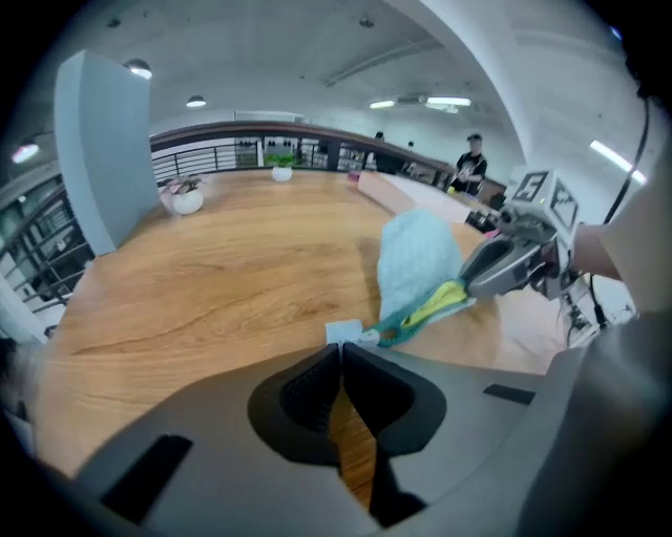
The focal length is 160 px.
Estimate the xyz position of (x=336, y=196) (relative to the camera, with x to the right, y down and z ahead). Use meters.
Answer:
(-0.002, -0.188, 0.406)

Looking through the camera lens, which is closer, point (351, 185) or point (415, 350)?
point (415, 350)

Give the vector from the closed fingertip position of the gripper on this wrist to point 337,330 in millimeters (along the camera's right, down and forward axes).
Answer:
(-8, 3, 20)

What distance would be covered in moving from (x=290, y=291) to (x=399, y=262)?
4.62 inches

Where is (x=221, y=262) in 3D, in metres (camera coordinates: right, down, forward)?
(-0.133, -0.004, 0.158)

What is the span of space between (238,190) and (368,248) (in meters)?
0.374

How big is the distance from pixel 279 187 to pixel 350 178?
0.386 m

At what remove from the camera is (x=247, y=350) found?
3.86 inches

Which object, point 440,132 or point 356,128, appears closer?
point 440,132

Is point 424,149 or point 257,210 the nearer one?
point 257,210

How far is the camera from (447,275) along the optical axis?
6.80 inches

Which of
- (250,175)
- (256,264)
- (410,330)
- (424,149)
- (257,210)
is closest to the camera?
(410,330)

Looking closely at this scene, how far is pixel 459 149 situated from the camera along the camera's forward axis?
2.958m

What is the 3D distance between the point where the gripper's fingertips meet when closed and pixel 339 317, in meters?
0.026

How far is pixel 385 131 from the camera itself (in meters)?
4.340

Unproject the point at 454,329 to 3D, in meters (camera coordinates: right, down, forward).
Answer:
(0.122, 0.067, 0.137)

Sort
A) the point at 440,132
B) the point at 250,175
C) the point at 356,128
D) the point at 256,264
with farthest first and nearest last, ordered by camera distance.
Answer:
the point at 356,128 → the point at 440,132 → the point at 250,175 → the point at 256,264

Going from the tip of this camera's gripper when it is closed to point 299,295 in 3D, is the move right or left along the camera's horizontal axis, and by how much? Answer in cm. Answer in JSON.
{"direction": "left", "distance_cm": 4.3}

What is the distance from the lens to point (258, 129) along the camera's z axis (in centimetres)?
54.6

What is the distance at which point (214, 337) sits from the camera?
0.323 ft

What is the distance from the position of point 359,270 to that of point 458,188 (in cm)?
263.1

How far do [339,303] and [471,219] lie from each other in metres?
1.501

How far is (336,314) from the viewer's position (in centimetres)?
13.6

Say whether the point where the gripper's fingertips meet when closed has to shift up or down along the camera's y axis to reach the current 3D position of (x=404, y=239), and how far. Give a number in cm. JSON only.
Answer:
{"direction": "up", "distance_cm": 8.4}

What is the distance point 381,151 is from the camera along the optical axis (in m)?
0.880

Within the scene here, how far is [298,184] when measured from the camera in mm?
459

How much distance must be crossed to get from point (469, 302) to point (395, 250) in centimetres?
12.1
